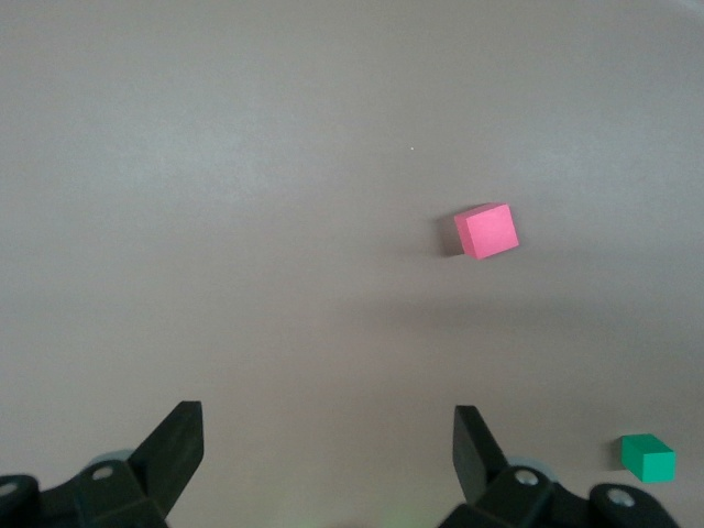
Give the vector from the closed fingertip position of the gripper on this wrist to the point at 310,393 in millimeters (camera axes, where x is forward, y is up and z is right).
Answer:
(499, -132, -59)

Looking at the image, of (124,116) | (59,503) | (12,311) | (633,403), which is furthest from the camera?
(633,403)

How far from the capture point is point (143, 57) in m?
0.573

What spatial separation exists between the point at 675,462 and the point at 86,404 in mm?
957

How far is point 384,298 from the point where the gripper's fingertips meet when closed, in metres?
0.480

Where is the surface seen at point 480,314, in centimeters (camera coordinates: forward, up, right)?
(64.9, -6.9, 19.0)

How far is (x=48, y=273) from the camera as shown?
0.619 meters

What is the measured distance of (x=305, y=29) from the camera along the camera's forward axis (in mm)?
574

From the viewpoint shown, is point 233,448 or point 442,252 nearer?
point 442,252

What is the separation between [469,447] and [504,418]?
24.20 inches

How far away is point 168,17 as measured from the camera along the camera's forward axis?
566 millimetres

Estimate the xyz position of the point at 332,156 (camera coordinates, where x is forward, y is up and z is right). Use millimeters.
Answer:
(604, 158, -32)

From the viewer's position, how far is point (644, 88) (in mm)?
600

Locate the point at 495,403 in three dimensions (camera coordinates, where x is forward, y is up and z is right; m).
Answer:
(0.675, -0.214, 0.223)

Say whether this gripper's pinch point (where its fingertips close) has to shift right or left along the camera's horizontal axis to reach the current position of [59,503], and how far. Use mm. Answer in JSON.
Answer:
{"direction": "left", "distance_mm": 60}

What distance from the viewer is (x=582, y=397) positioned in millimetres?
678

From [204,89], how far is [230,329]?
0.344 m

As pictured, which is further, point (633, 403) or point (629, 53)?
point (633, 403)

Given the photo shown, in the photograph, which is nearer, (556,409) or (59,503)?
(59,503)

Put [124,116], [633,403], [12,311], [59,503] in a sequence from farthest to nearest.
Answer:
[633,403]
[12,311]
[124,116]
[59,503]

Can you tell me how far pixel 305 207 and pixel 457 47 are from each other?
11.99 inches

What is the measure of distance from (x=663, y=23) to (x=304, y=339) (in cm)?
67.6

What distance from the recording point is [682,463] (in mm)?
704

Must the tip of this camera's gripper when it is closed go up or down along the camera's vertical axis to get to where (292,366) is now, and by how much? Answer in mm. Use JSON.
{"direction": "down", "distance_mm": 89}

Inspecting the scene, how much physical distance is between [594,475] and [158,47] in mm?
934

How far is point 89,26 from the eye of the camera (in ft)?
1.852

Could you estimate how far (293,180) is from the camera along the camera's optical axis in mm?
608
